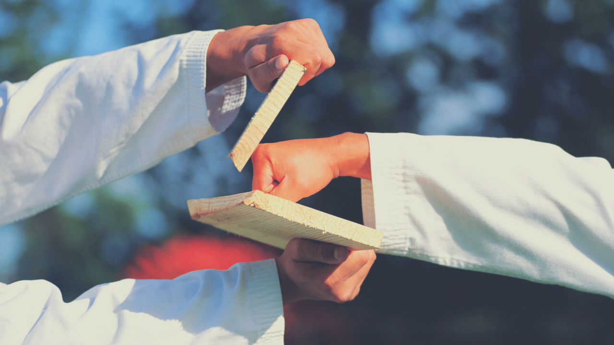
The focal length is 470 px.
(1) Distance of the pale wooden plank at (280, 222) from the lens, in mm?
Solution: 564 millimeters
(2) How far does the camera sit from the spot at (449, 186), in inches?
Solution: 25.5 inches
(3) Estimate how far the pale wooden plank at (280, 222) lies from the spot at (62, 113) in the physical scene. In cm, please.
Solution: 44.8 centimeters
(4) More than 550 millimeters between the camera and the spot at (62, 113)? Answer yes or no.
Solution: Yes
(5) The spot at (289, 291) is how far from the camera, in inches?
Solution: 30.6 inches
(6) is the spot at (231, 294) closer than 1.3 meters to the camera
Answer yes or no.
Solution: Yes
